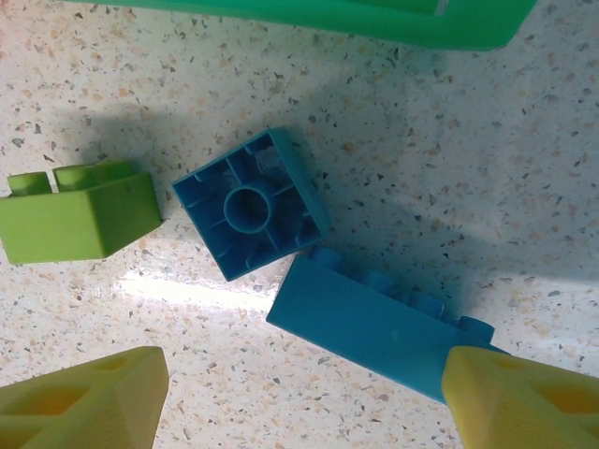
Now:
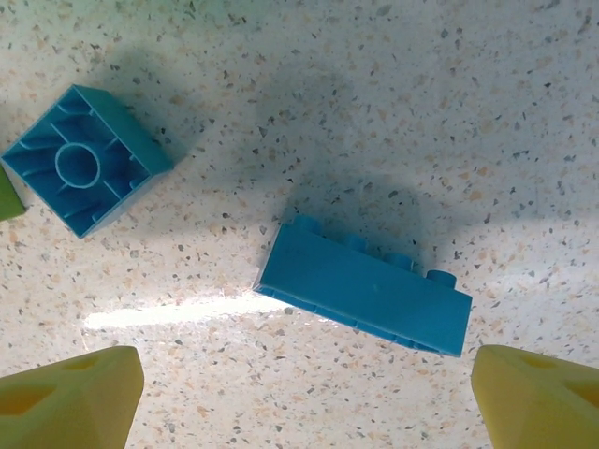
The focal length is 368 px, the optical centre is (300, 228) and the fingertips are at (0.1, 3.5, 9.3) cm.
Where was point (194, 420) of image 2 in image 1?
out of view
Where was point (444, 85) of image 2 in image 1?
out of view
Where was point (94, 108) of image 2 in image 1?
[282, 157]
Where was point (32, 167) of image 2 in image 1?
[196, 199]
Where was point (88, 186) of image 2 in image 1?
[251, 232]
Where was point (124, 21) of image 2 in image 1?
[317, 56]
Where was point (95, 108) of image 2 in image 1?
[283, 156]
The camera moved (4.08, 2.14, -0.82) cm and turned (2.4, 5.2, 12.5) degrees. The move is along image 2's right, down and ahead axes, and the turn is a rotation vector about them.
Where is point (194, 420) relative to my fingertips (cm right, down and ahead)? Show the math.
Same point in image 1: out of view, so can't triangulate
Depth ≈ 15.8 cm
Right of the camera ≈ -4.6 cm
Down from the camera ≈ 8.4 cm
From the fingertips = (right, down, depth) − fingertips = (-4.6, 8.4, 15.8) − (0.1, 3.5, 9.3) = (-4.7, 4.9, 6.5) cm
Between the fingers? no
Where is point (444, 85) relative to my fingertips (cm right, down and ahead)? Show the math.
Same point in image 1: out of view, so can't triangulate
Depth ≈ 12.1 cm
Right of the camera = (x − centre x) × depth / focal length = (444 − 300) × 12.1 / 368 = 4.7 cm
Down from the camera = (y − centre y) × depth / focal length = (85 − 228) × 12.1 / 368 = -4.7 cm
From the fingertips = (right, down, depth) − fingertips = (4.7, -4.7, 12.1) − (0.1, 3.5, 9.3) = (4.6, -8.2, 2.8) cm
Between the fingers? no
